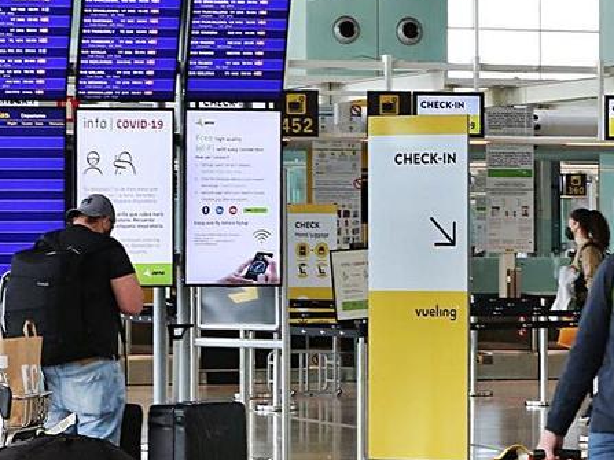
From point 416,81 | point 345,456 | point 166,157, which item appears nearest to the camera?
point 166,157

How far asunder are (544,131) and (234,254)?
6422 mm

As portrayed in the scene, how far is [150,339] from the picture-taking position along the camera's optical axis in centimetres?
2393

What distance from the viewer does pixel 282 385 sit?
36.7 ft

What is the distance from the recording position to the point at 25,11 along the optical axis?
35.4 feet

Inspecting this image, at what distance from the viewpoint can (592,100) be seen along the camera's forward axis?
19.0 m

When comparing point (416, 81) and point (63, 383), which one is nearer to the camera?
point (63, 383)

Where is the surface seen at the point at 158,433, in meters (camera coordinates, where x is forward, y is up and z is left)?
(9.57, -0.91, 0.66)

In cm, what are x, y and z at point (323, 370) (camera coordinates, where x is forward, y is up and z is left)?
(2165, -141, -17)

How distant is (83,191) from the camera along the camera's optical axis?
10.9 metres

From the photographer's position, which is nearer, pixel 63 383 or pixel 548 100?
pixel 63 383

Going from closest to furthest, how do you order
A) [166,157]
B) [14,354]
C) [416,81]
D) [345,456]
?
[14,354], [166,157], [345,456], [416,81]

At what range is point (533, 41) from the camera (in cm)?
3769

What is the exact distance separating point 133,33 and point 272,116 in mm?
825

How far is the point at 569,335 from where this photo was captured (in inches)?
682

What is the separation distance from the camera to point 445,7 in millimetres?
16529

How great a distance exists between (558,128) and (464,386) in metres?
5.91

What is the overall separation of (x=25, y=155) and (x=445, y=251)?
2276mm

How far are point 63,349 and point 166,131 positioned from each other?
2474 mm

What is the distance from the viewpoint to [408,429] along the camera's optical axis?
11603 millimetres

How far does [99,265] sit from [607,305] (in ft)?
11.0

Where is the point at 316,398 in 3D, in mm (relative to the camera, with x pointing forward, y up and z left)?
(19506, -1537, -88)

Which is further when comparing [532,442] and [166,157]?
[532,442]
